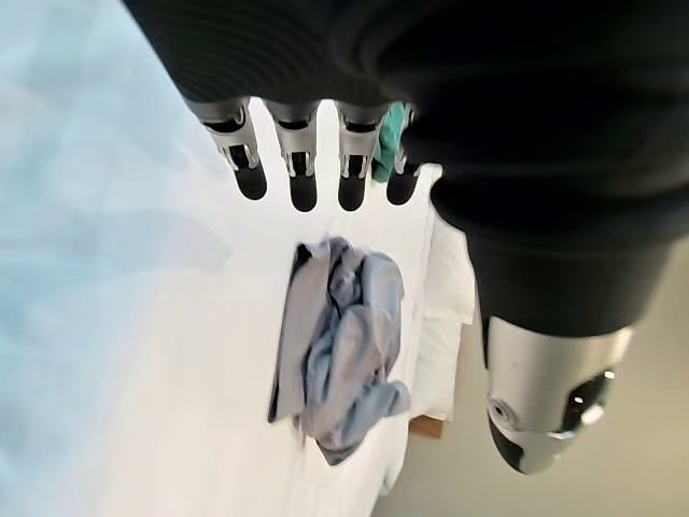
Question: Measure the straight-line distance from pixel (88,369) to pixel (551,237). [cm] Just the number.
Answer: 19.5

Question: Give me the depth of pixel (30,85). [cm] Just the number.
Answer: 14.1

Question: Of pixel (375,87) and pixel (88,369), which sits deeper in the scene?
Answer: pixel (88,369)

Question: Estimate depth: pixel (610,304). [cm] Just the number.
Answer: 6.7

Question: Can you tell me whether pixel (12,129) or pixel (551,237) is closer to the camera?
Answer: pixel (551,237)

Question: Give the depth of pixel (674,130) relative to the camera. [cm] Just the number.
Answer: 5.1

